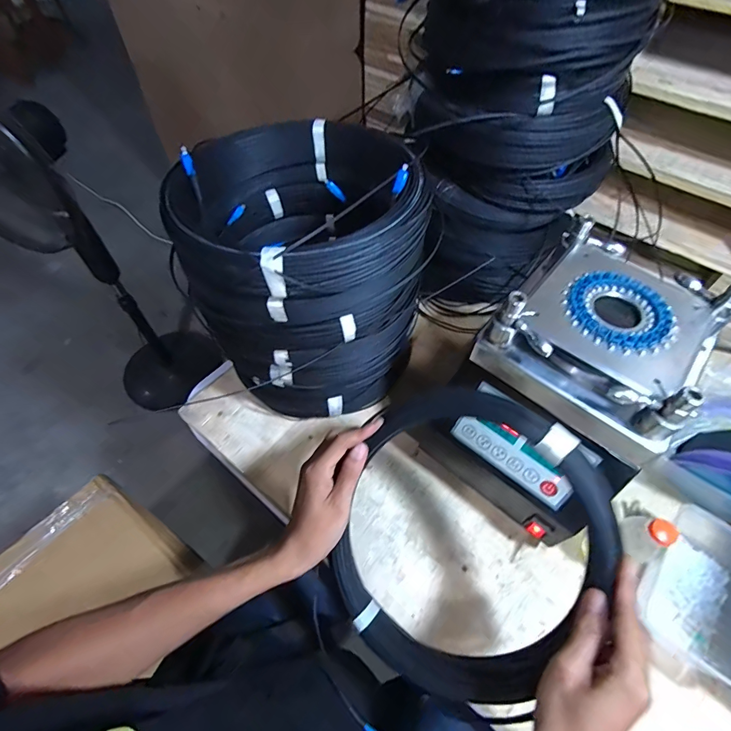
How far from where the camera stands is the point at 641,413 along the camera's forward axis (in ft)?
1.342

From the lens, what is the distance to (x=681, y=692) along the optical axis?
47.6 cm

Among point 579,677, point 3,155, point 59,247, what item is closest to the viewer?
point 579,677

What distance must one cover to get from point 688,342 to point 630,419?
111mm

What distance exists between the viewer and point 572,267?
0.510 meters

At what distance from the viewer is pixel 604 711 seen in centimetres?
29.1

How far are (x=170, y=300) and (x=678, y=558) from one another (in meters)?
1.914

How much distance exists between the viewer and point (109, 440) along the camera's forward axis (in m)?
1.553

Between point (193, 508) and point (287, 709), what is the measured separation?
1204mm

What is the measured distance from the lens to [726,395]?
0.566 metres

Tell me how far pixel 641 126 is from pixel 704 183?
0.563ft

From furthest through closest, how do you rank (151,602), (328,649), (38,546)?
(38,546) > (328,649) > (151,602)

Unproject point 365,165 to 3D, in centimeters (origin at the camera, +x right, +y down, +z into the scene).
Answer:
(0.0, -31.8, 63.7)

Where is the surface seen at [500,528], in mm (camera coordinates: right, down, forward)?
(192, 233, 573)

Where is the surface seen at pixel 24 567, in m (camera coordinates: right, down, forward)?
(-0.555, 0.330, 0.654)

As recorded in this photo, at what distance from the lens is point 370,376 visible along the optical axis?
1.994 feet

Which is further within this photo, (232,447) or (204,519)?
(204,519)

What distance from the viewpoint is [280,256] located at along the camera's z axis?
378 mm

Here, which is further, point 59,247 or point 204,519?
point 204,519

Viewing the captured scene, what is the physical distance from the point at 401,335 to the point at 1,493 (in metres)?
1.665

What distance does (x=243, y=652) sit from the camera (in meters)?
0.430

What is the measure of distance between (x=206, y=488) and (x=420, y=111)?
1.339m
